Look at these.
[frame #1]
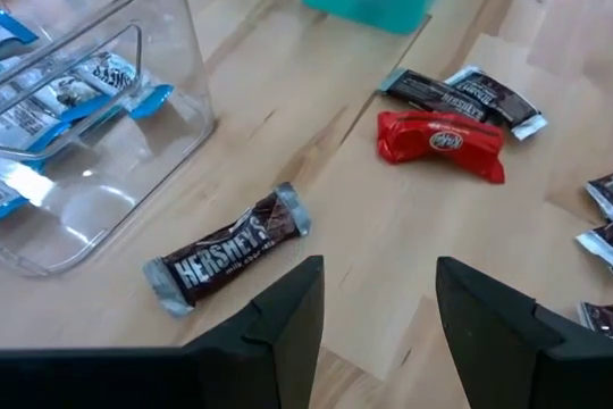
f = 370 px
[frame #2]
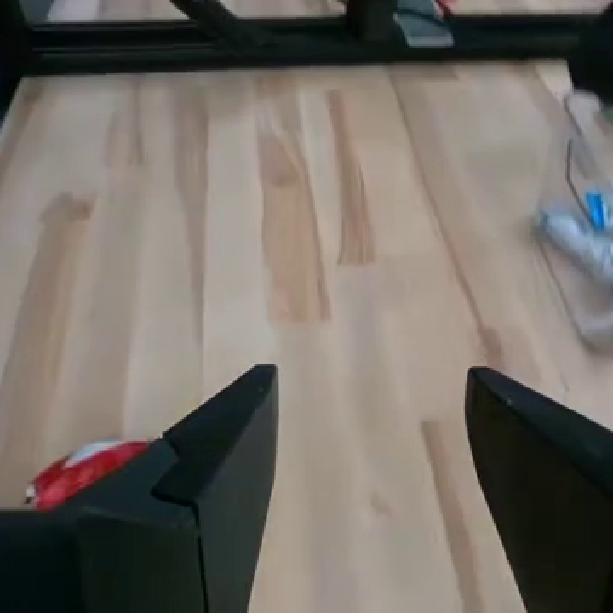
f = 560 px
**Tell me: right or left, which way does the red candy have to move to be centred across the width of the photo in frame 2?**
Right

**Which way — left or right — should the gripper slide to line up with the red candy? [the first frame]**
Right

